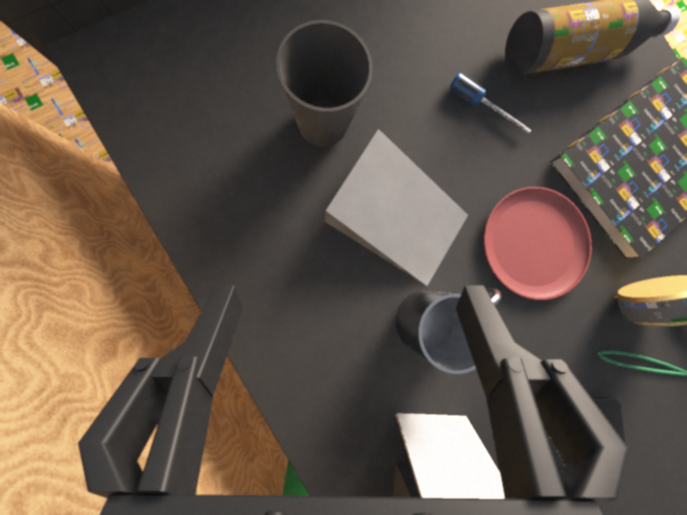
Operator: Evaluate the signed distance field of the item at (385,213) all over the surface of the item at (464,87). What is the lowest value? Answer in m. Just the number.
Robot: 0.13
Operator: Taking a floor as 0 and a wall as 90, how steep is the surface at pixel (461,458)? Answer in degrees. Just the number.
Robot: 71
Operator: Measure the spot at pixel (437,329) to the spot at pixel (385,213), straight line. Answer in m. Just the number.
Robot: 0.16
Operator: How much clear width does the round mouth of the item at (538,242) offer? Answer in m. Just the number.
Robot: 0.14
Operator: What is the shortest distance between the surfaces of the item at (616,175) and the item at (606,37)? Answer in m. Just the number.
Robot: 0.04
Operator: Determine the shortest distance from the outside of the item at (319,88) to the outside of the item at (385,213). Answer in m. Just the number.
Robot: 0.03
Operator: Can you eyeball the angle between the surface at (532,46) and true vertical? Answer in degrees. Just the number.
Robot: 0
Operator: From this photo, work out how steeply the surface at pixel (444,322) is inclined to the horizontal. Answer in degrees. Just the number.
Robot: 0
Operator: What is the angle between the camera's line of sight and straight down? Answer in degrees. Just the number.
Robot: 7
